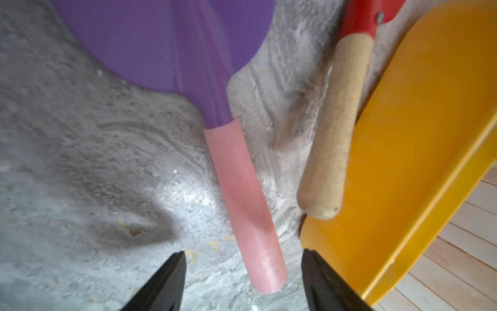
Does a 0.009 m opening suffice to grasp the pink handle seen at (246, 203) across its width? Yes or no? No
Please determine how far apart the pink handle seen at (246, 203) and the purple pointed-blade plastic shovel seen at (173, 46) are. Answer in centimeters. 6.7 cm
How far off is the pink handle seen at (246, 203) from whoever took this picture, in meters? 0.084 m
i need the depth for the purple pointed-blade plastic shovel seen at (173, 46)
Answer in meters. 0.061 m
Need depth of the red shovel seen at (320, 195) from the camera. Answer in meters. 0.085 m
